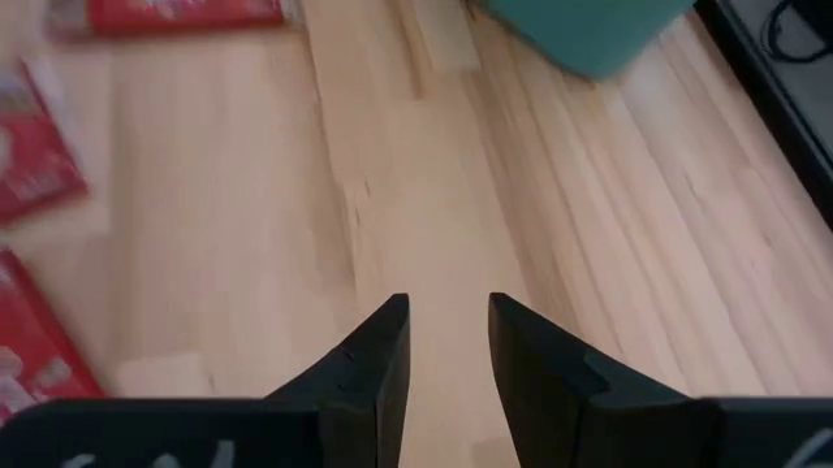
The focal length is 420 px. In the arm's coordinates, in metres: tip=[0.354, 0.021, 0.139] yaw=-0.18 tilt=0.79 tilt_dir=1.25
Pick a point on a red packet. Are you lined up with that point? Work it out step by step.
Red packet: at (44, 372)
Where the gripper would land if lowered vertically: (394, 373)
Gap right in the picture ≈ -0.175 m
Gap up in the picture ≈ -0.005 m
Picture right, in the arm's axes = (cos(yaw), sin(yaw)) = (cos(-0.18), sin(-0.18)) = (0.984, -0.179)
Picture up, in the arm's axes = (-sin(yaw), cos(yaw)) = (0.179, 0.984)
Move = gap right * picture right + gap up * picture up = -0.175 * (0.984, -0.179) + (-0.005) * (0.179, 0.984) = (-0.173, 0.026) m
New position = tip + move = (0.354, 0.021) + (-0.173, 0.026) = (0.181, 0.047) m
Distance to move = sqrt((-0.173)^2 + 0.026^2) = 0.175 m
Lined up (within 0.02 m)? 0.175 >= 0.02, so no
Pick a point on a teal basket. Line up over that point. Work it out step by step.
Teal basket: at (591, 34)
Where the gripper would land if lowered vertically: (394, 373)
Gap right in the picture ≈ 0.143 m
Gap up in the picture ≈ 0.247 m
Picture right, in the arm's axes = (cos(yaw), sin(yaw)) = (cos(-0.18), sin(-0.18)) = (0.984, -0.179)
Picture up, in the arm's axes = (-sin(yaw), cos(yaw)) = (0.179, 0.984)
Move = gap right * picture right + gap up * picture up = 0.143 * (0.984, -0.179) + 0.247 * (0.179, 0.984) = (0.185, 0.217) m
New position = tip + move = (0.354, 0.021) + (0.185, 0.217) = (0.539, 0.238) m
Distance to move = sqrt(0.185^2 + 0.217^2) = 0.285 m
Lined up already (within 0.02 m)? 0.285 >= 0.02, so no
